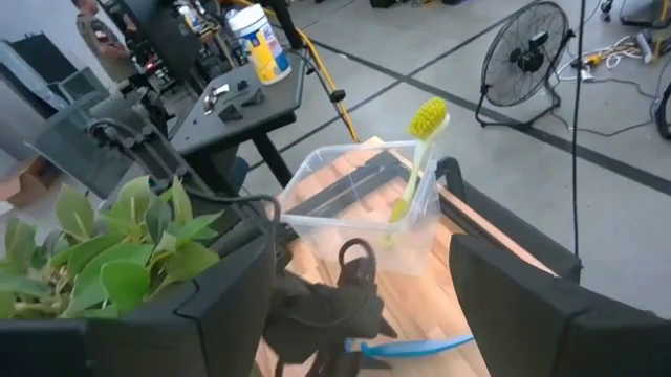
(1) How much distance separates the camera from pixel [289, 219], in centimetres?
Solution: The camera is separated from pixel [289, 219] by 54.5 centimetres.
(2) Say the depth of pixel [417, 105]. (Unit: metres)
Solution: Pixel [417, 105] sits 2.526 metres from the camera.
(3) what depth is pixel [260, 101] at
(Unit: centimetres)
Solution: The distance from the camera to pixel [260, 101] is 100.3 centimetres.
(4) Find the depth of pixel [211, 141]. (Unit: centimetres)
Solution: In camera coordinates, pixel [211, 141] has a depth of 96.1 centimetres.
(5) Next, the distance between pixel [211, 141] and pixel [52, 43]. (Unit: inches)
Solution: Measured point to point, pixel [211, 141] and pixel [52, 43] are 195.9 inches apart.
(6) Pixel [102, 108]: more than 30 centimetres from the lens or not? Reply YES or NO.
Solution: YES.
